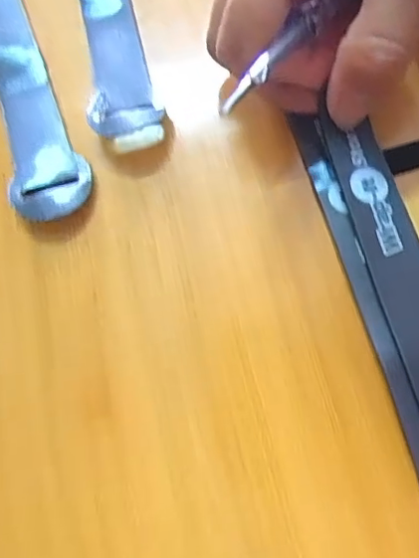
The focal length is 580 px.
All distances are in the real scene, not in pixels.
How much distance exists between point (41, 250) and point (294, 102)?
101mm

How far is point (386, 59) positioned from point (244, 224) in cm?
7.2

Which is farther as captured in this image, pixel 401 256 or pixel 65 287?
pixel 65 287

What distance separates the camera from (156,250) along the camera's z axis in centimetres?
20.0

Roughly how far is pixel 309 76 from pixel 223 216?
0.06 metres

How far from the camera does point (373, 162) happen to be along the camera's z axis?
19.0cm

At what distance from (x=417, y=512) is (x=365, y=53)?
0.443ft

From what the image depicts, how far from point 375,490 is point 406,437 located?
1.8 cm

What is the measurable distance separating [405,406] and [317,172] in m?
0.08

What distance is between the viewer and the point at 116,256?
0.657 feet

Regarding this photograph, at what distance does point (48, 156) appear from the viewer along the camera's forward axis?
20.8 centimetres

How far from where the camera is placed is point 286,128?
0.651ft

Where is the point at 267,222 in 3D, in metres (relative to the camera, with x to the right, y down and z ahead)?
(0.020, -0.020, 0.199)

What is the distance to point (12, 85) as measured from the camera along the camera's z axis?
22.1cm

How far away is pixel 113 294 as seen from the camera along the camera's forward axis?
0.20 m

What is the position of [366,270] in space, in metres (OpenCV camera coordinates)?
(0.051, -0.003, 0.183)

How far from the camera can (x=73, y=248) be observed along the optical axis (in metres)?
0.20

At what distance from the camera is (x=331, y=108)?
18.6 cm

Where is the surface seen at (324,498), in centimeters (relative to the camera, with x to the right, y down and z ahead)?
(3.4, 6.4, 17.6)
